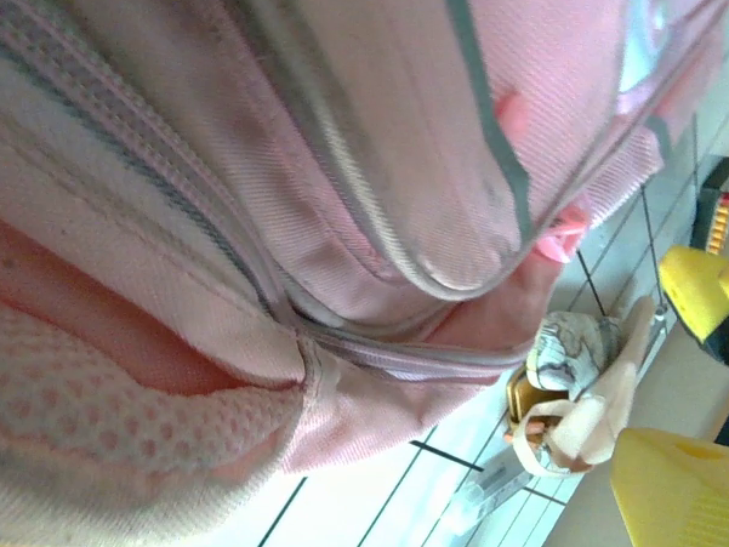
<question>what depth is the spot at 630,399 at</question>
<answer>15.3 inches.</answer>
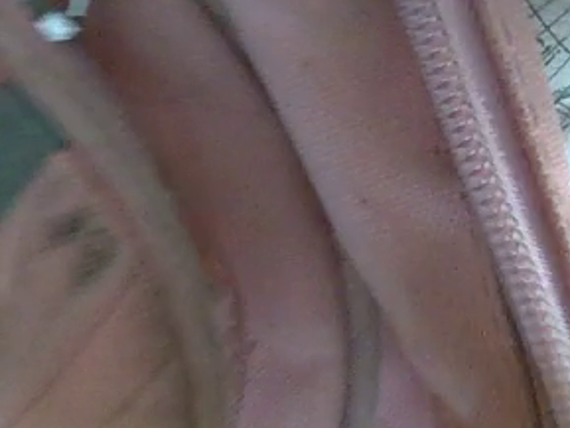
<question>what depth is the spot at 290,306 at</question>
<answer>4.5 inches.</answer>
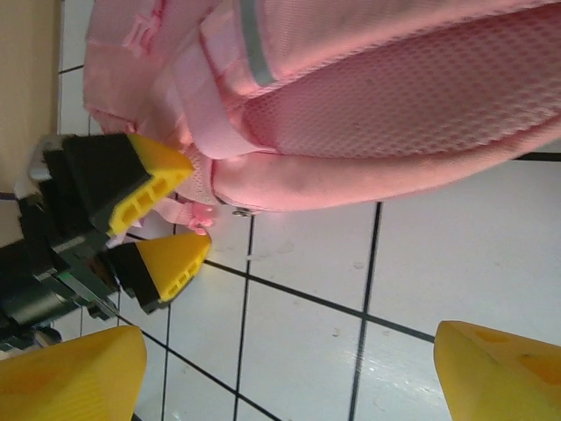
<question>what depth is the spot at 482,196 at</question>
<answer>6.7 inches.</answer>
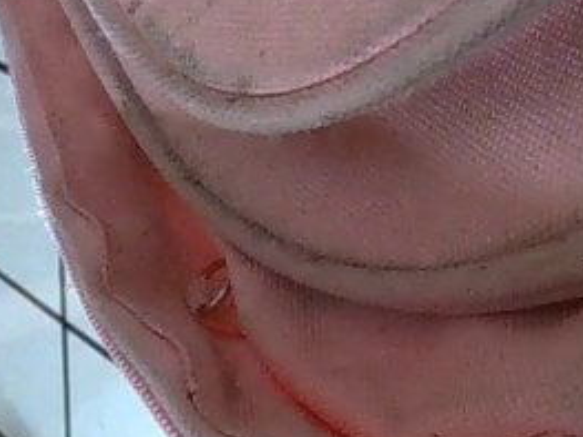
<question>what depth is the spot at 96,375 at</question>
<answer>14.5 inches.</answer>
